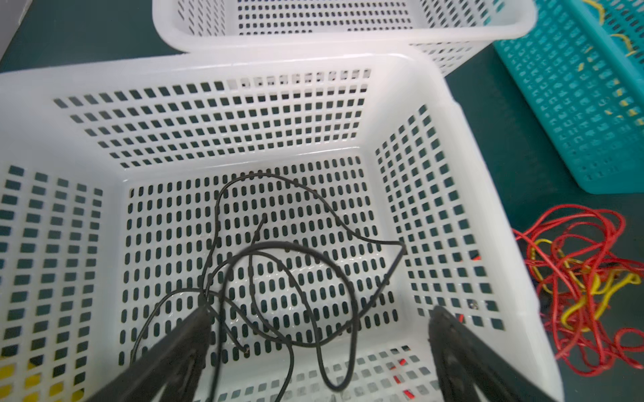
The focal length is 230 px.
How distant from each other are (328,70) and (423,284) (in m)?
0.195

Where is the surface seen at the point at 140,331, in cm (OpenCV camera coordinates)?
(-15.4, 11.3, 19.7)

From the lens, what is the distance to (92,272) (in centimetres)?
19.9

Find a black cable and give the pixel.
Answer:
(278, 244)

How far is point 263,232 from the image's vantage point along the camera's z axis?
0.233m

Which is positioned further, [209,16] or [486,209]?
[209,16]

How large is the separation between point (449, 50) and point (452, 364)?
0.262m

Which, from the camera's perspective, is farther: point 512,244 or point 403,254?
point 403,254

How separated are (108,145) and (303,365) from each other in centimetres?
25.4

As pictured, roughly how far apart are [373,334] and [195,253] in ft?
0.612

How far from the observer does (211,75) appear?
17.4cm

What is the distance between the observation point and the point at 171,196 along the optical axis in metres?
0.236

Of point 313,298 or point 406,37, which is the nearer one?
point 406,37

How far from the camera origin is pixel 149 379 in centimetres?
6.3

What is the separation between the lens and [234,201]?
0.788ft

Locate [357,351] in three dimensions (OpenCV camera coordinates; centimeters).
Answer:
(3.6, 13.5, 20.5)

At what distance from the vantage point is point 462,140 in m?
0.164

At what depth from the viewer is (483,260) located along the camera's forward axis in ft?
0.493
